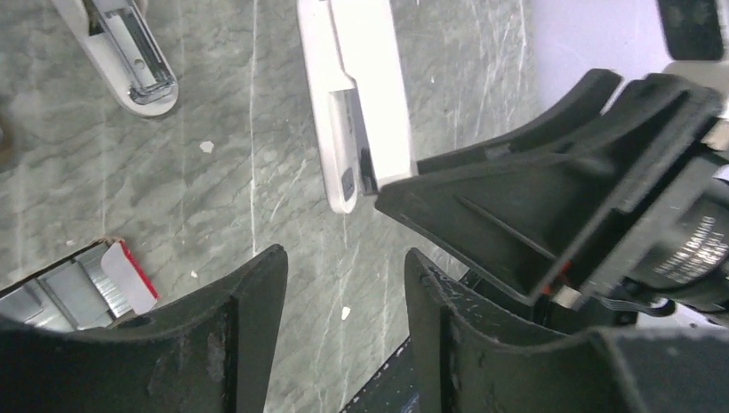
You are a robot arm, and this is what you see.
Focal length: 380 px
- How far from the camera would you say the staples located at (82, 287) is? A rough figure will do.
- approximately 16 centimetres
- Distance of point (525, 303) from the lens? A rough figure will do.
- approximately 17 centimetres
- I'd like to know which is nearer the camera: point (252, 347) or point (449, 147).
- point (252, 347)
